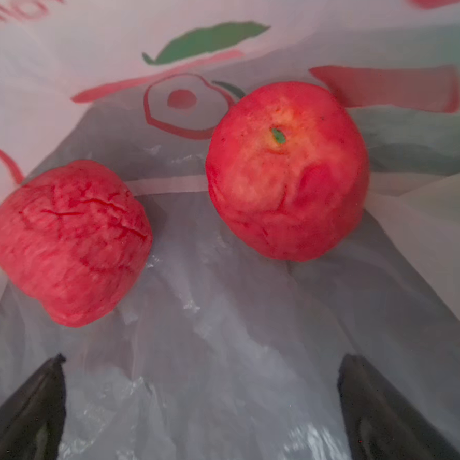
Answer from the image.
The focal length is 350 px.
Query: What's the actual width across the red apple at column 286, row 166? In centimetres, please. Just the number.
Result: 6.7
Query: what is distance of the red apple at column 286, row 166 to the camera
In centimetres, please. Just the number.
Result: 13.9
